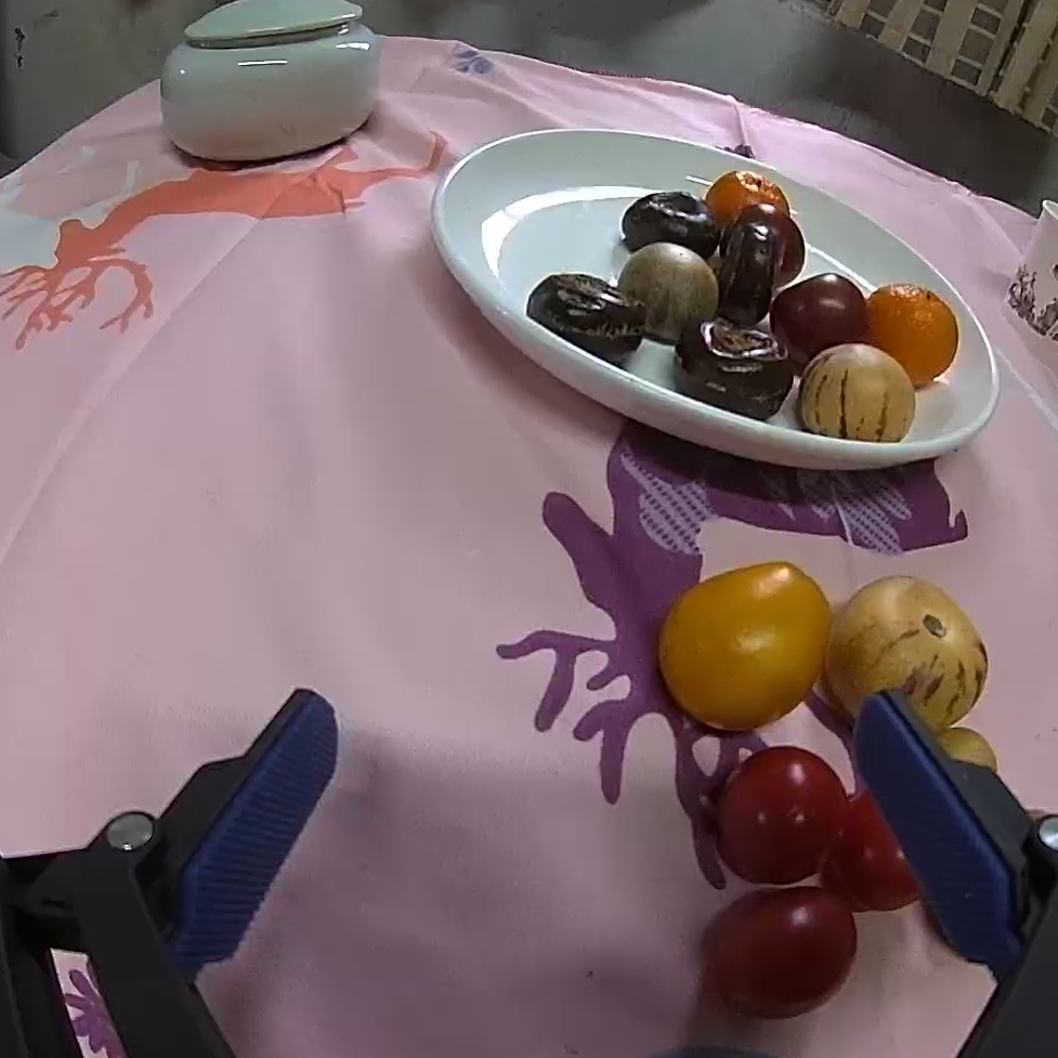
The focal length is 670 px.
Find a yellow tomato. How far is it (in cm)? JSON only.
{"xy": [746, 638], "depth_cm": 14.1}
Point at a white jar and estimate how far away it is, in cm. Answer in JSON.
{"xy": [271, 75], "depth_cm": 26.7}
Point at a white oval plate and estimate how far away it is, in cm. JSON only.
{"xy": [524, 207], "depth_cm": 28.8}
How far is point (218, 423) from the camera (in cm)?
18.3
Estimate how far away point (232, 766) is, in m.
0.08
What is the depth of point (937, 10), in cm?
63.0
